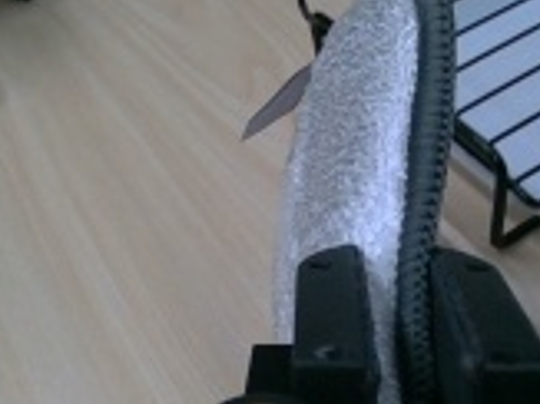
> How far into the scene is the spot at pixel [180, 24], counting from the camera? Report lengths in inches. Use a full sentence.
Relative to the camera, the spot at pixel [180, 24] sits at a depth of 14.4in.
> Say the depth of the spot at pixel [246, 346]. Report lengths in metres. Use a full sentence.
From the viewpoint of this photo, the spot at pixel [246, 346] is 0.238m away.
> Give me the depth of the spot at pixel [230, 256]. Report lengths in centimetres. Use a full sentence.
Measured from the camera, the spot at pixel [230, 256] is 26.4cm away.
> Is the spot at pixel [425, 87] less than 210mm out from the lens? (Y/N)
Y
